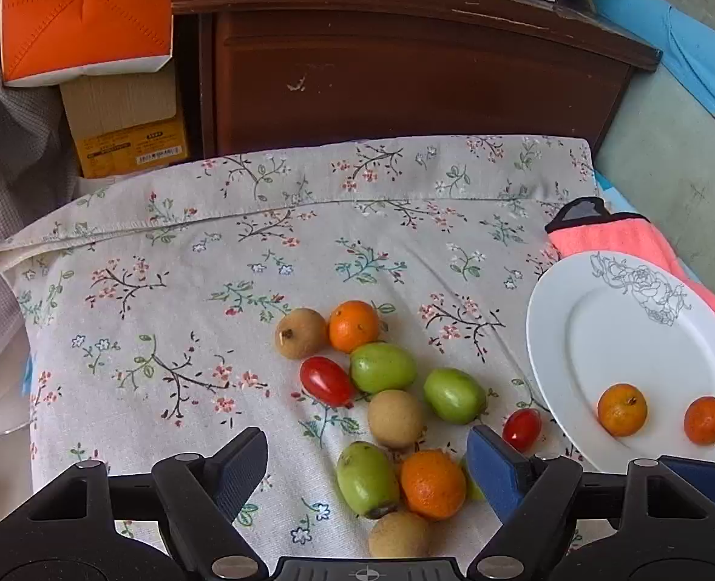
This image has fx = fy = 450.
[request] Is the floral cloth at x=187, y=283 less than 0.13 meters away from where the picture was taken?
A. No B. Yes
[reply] A
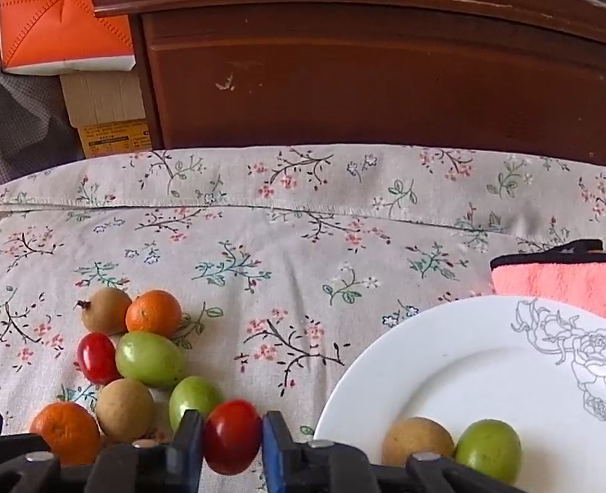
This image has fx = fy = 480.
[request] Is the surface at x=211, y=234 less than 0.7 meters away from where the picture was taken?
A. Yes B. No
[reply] A
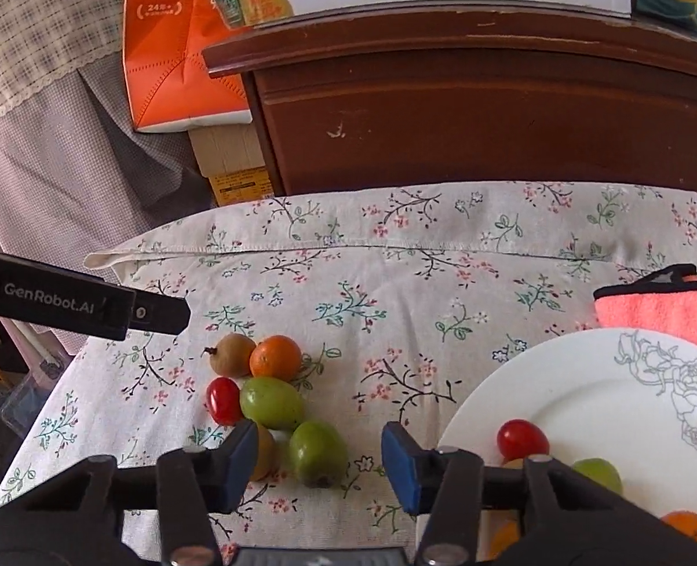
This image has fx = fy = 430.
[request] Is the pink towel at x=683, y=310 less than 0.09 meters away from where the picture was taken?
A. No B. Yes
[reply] A
